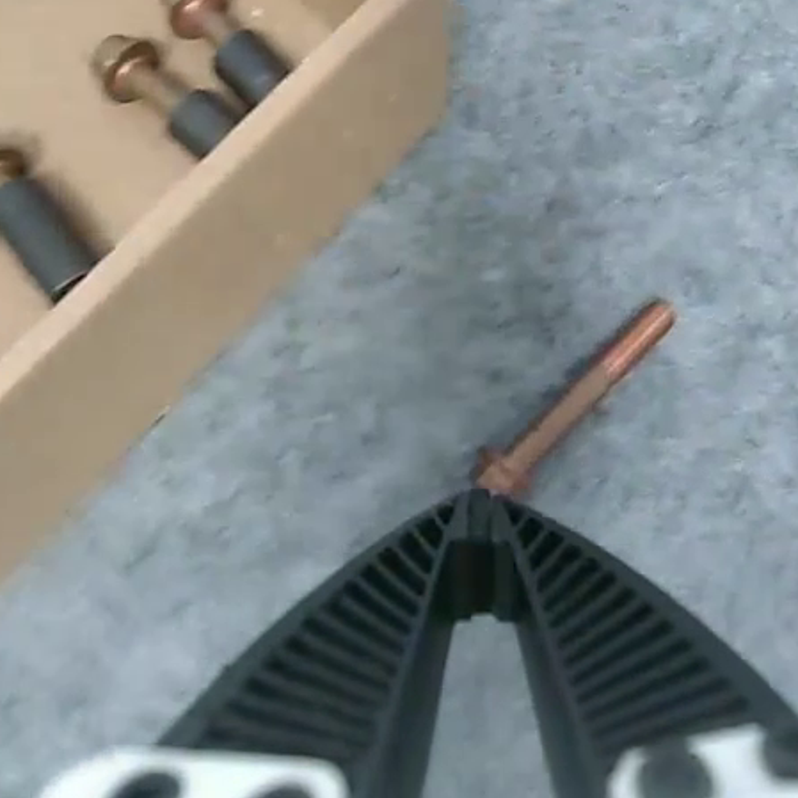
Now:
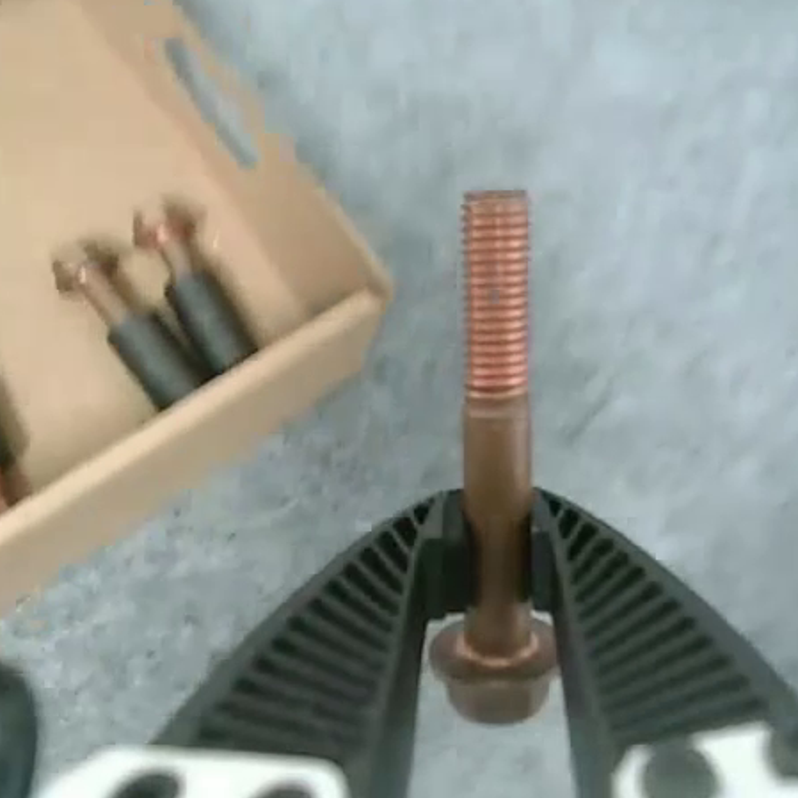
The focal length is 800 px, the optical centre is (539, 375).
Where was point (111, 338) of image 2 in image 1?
[172, 132]
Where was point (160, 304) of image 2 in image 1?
[213, 85]
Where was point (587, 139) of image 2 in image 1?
out of view
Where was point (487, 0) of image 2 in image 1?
out of view
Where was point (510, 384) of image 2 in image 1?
moved
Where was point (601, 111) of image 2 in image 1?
out of view
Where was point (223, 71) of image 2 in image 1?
out of view
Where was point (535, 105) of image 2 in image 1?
out of view
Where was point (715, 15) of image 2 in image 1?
out of view
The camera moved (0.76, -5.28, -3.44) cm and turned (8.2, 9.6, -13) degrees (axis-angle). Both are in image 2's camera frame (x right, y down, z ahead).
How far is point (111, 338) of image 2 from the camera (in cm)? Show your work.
Match in image 1: (172, 132)
Lens distortion: small
Corrected for the turn = (172, 132) rotated by (-8.2, -9.6, 13) degrees = (73, 142)
Disparity in y = 142 - 338 = -196 px
Pixels from centre = 142 - 375 = -233 px
Depth = (focal length * move down - pixels from centre * move ahead) / disparity = (800 * (-5.28) - (-233) * (-3.44)) / (-196) = (-4224 - 801.52) / (-196) = -5025.52 / (-196) = 25.6 cm
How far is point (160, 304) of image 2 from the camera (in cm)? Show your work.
Match in image 1: (213, 85)
Lens distortion: small
Corrected for the turn = (213, 85) rotated by (-8.2, -9.6, 13) degrees = (131, 109)
Disparity in y = 109 - 304 = -195 px
Pixels from centre = 109 - 375 = -266 px
Depth = (focal length * move down - pixels from centre * move ahead) / disparity = (800 * (-5.28) - (-266) * (-3.44)) / (-195) = (-4224 - 915.04) / (-195) = -5139.04 / (-195) = 26.4 cm
